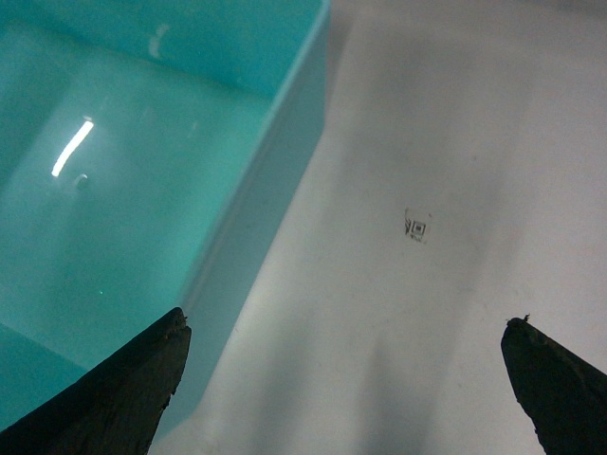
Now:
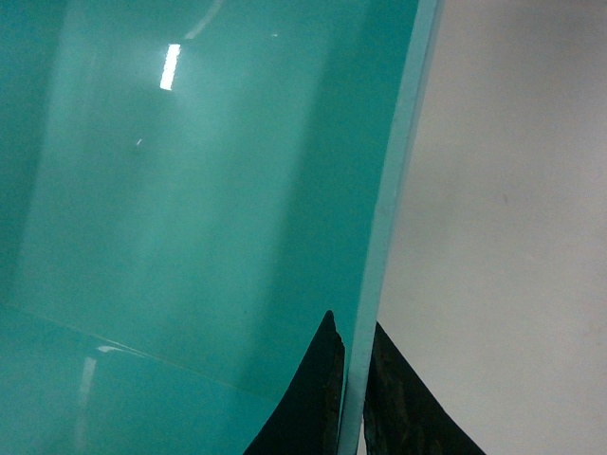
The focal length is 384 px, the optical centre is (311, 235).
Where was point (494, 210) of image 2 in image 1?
[393, 169]
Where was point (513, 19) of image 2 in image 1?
out of view
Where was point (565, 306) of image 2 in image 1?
[452, 267]
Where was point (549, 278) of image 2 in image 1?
[439, 239]
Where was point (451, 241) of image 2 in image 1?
[347, 200]
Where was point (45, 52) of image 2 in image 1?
out of view
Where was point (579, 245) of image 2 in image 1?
[472, 207]
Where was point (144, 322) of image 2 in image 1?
out of view
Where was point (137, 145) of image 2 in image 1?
out of view
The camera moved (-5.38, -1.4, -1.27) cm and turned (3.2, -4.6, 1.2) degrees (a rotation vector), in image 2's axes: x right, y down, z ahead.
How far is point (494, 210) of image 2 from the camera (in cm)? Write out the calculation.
In image 1: (393, 169)
Lens distortion: small
Corrected for the turn = (393, 169) rotated by (-3.2, 4.6, -1.2) degrees = (424, 188)
Shift in x = 424 - 494 = -70 px
Pixels from centre = 424 - 311 = 113 px
Depth = (focal length · move right - pixels from centre · move ahead) / shift = (384 · (-5.38) - 113 · (-1.27)) / (-70) = (-2065.92 - (-143.51)) / (-70) = -1922.41 / (-70) = 27.5 cm
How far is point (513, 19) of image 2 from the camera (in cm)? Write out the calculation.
In image 1: out of view, so can't triangulate
Estimated depth ≈ 27.1 cm
